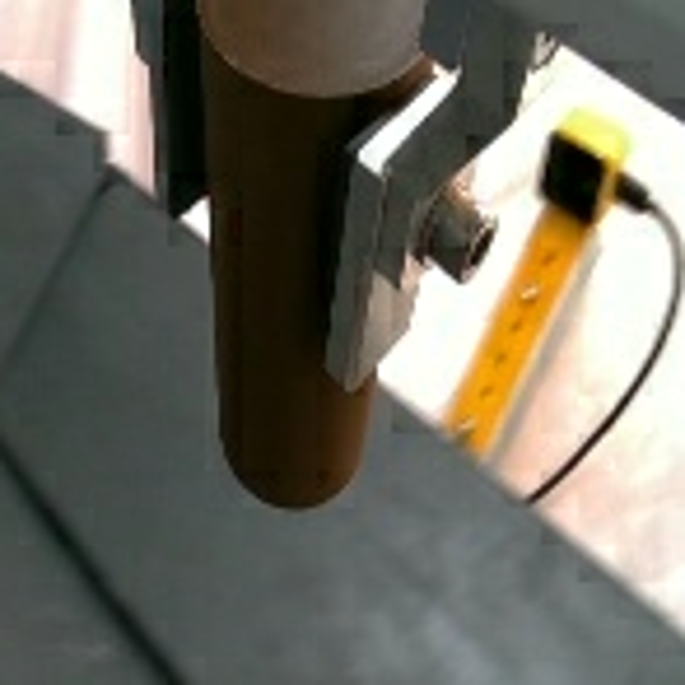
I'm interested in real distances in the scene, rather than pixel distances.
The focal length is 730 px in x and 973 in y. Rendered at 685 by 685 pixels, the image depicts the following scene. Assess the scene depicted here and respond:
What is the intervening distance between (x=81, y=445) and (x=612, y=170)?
0.356 m

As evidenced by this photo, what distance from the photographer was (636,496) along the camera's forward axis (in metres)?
0.516

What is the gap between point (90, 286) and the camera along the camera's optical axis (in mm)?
542

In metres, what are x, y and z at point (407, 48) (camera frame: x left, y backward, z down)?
(-0.010, -0.124, -0.036)

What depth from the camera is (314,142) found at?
12.4 centimetres

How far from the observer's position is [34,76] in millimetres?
829

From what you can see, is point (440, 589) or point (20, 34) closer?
point (440, 589)

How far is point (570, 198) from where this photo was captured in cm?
49.9

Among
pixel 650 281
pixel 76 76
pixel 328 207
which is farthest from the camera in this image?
pixel 76 76

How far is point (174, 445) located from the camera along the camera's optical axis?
0.463m

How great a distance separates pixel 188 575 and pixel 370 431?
137mm

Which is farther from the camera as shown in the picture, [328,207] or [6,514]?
[6,514]

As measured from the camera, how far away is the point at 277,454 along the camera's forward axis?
172 millimetres

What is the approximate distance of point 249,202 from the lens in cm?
13.6

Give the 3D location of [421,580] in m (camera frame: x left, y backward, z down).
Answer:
(-0.044, -0.418, 0.101)

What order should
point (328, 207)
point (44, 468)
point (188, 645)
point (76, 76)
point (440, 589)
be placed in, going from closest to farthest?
point (328, 207) < point (188, 645) < point (440, 589) < point (44, 468) < point (76, 76)

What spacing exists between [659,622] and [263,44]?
1.235 ft

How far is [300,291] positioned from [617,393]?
0.437 metres

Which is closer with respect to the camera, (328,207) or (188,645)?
(328,207)

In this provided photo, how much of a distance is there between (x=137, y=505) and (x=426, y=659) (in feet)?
0.602

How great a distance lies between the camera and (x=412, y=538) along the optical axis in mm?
433

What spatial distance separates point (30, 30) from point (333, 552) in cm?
66.4

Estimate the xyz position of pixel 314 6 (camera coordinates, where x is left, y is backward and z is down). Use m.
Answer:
(0.005, -0.128, -0.043)
